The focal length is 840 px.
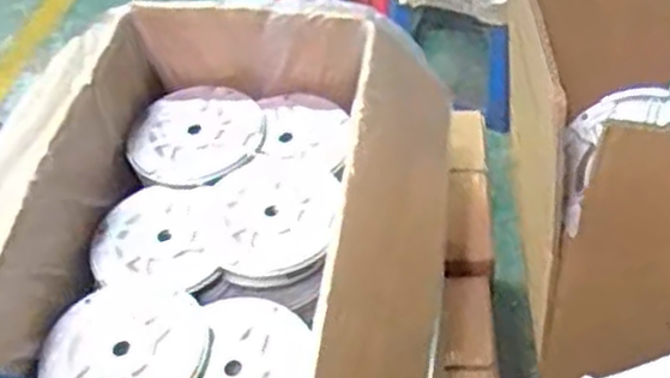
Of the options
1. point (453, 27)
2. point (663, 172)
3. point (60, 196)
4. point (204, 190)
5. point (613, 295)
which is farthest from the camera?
point (453, 27)

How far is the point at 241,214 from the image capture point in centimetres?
80.9

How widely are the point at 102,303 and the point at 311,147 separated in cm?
25.0

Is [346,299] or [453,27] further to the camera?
[453,27]

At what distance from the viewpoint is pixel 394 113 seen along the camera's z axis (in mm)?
807

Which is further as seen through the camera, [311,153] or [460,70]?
[460,70]

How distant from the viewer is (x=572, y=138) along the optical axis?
2.124 feet

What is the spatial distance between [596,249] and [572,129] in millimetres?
105

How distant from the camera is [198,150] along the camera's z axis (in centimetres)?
88.3

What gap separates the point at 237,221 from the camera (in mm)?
802

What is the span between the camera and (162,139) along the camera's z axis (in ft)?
2.911

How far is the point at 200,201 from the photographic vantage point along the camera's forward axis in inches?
33.04

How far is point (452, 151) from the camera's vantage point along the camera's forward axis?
0.974m

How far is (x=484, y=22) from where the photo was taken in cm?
161.6

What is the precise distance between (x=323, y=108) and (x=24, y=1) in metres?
1.327

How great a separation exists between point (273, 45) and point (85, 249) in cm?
27.7

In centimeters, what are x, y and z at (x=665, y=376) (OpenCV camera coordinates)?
(13.5, 7.6, 33.0)

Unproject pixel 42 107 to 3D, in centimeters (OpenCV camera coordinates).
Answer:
(-27.0, -7.5, 82.6)

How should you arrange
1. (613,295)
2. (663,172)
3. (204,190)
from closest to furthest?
(663,172) < (613,295) < (204,190)

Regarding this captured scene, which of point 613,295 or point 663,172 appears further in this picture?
point 613,295

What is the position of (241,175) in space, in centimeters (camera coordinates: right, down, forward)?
(-9.0, -1.3, 84.4)

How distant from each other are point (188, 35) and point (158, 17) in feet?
0.113

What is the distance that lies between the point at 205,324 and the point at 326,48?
1.019ft
